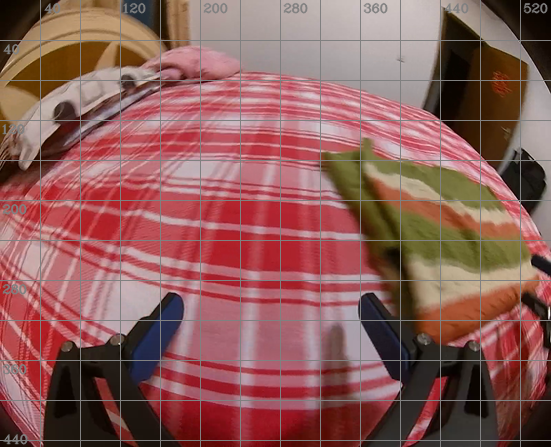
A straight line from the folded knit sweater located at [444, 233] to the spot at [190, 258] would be 223 mm long.
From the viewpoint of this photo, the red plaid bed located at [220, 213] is 172 mm away.
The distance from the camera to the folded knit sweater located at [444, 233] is 149 mm.
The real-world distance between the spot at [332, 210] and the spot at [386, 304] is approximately 97 mm.
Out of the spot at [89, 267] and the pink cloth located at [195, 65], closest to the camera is the spot at [89, 267].
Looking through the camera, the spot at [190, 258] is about 141 mm away.
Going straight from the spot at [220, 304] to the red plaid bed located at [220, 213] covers 79 mm.
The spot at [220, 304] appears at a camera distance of 121 mm.
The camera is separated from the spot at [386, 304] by 125 mm.
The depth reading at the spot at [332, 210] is 186 mm.
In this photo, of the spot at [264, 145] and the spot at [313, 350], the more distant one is the spot at [264, 145].
